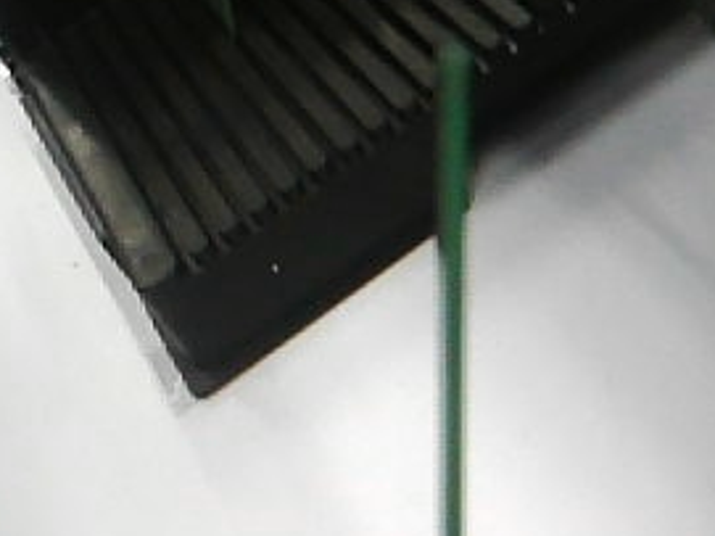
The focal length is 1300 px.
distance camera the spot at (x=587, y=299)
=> Close to 32.6 centimetres.
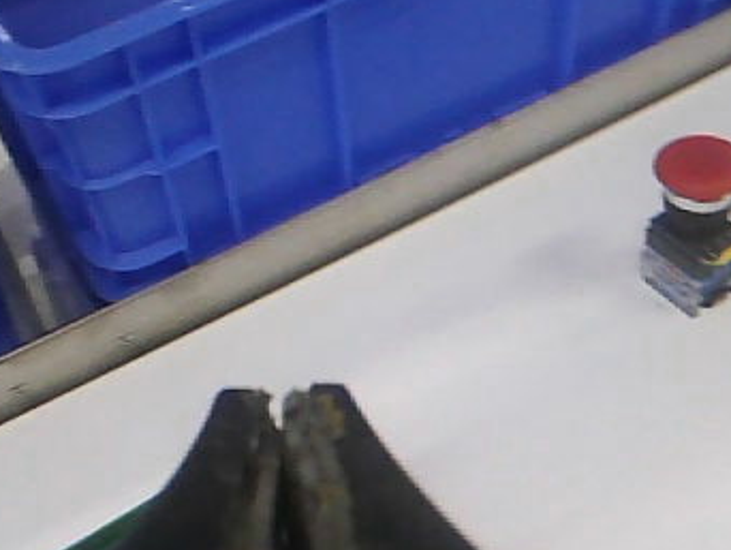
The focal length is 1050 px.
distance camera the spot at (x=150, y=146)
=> Close to 45.3 centimetres.
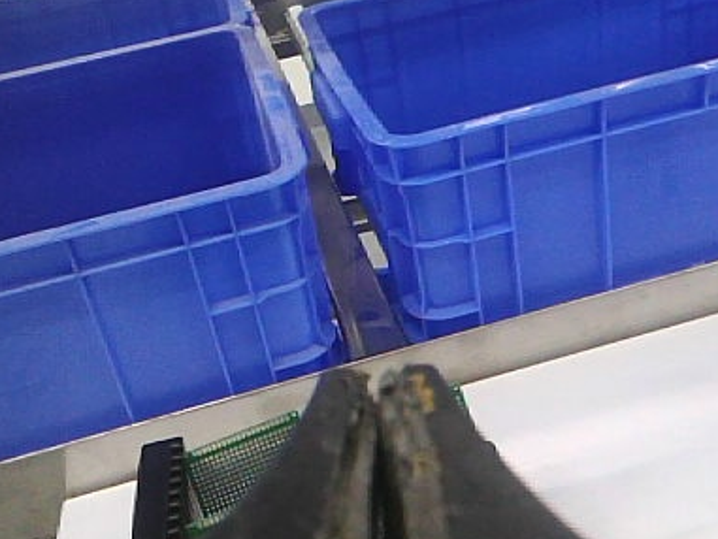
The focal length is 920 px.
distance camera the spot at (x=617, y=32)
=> Close to 86.7 centimetres.
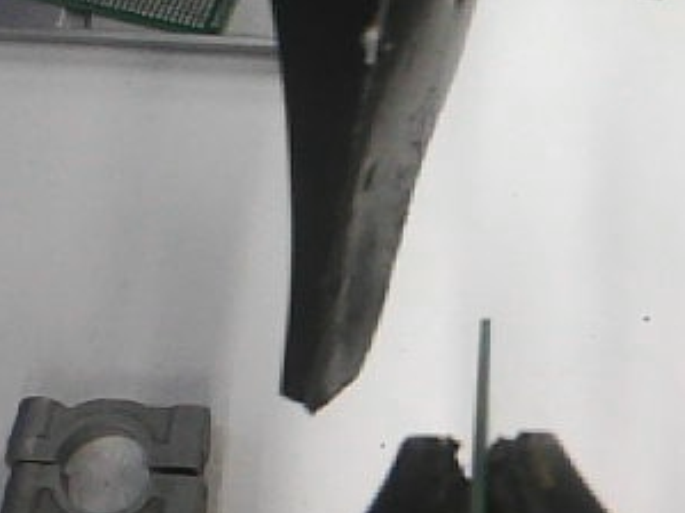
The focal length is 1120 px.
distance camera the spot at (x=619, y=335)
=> Close to 34.6 centimetres.
